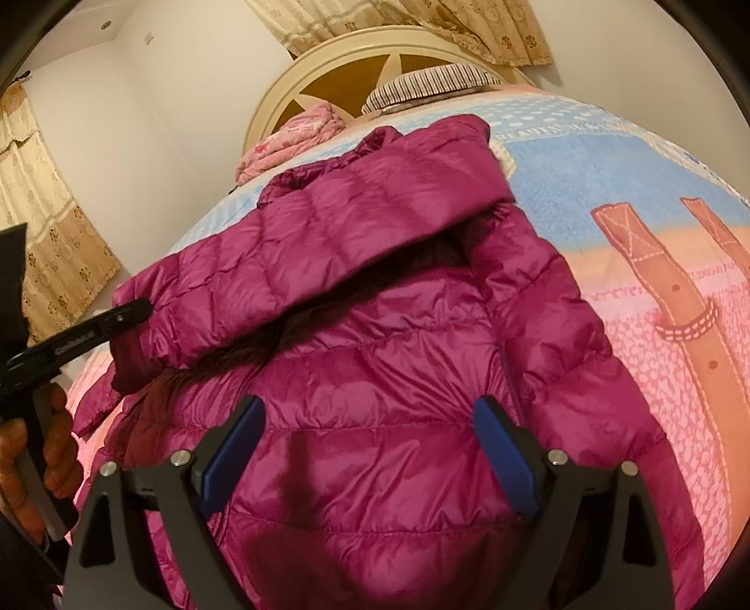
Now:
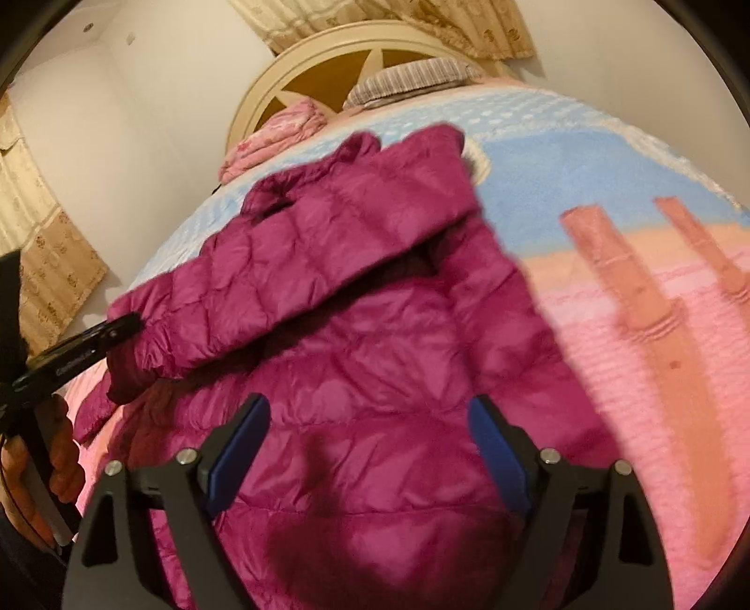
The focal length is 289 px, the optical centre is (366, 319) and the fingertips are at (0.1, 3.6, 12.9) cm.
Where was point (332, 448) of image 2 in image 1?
[356, 456]
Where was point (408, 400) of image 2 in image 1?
[443, 405]
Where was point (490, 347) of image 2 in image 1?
[532, 344]
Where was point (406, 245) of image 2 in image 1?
[434, 227]
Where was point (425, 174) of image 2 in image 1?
[453, 160]
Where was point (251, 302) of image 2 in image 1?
[259, 284]
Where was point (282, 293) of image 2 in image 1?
[294, 274]
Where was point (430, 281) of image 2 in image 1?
[461, 271]
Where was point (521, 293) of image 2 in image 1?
[564, 283]
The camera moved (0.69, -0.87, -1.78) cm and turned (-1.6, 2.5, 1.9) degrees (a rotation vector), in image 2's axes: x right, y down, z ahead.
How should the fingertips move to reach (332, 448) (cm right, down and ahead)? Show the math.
Same point in image 1: (356, 456)
Lens distortion: too large to triangulate
Estimated depth: about 13.0 cm
Right of the camera: about -1.6 cm
Down from the camera: about 6.3 cm
From the fingertips = (right, down, depth) - fingertips = (-1.6, 6.3, 13.0) - (0.1, 3.6, 12.9) = (-1.7, 2.7, 0.1) cm
Between the fingers? no
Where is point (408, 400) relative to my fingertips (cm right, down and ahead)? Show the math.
Same point in image 1: (443, 405)
Lens distortion: too large to triangulate
Estimated depth: about 13.5 cm
Right of the camera = (x - centre x) * depth / focal length = (408 - 366) * 13.5 / 289 = 2.0 cm
Down from the camera = (y - centre y) * depth / focal length = (400 - 319) * 13.5 / 289 = 3.8 cm
From the fingertips = (right, down, depth) - fingertips = (2.0, 3.8, 13.5) - (0.1, 3.6, 12.9) = (1.9, 0.2, 0.6) cm
Between the fingers? yes
